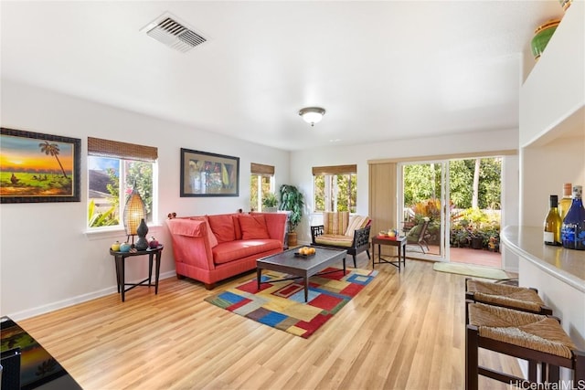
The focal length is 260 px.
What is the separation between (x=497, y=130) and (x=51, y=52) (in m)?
6.01

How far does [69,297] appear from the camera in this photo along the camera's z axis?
3031 mm

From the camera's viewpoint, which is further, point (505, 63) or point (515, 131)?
point (515, 131)

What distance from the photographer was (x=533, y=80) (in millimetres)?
1485

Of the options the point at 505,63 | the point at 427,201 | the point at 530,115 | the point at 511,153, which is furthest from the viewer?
the point at 427,201

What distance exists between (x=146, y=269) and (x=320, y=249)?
8.45 feet

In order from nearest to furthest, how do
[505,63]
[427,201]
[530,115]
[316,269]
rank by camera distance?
[530,115] < [505,63] < [316,269] < [427,201]

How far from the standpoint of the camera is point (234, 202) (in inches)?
207

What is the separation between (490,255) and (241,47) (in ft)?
21.0

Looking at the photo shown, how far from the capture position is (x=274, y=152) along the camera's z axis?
6.42 meters

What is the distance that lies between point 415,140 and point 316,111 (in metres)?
2.87

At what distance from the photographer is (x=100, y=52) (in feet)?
6.86

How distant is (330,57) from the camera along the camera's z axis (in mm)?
2135

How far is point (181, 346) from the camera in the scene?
2.22 m

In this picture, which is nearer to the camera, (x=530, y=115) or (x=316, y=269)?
(x=530, y=115)

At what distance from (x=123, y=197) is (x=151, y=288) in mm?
1304

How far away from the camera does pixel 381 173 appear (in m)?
5.55

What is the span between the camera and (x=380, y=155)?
563cm

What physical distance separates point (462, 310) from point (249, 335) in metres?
2.32

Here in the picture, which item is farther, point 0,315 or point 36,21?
point 0,315

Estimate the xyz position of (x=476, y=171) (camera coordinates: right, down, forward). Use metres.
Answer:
(4.44, -0.57, 6.32)

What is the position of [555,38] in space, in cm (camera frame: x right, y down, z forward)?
(111, -66, 111)

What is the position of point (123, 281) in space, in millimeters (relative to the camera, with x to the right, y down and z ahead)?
(-2020, 1040, 3143)
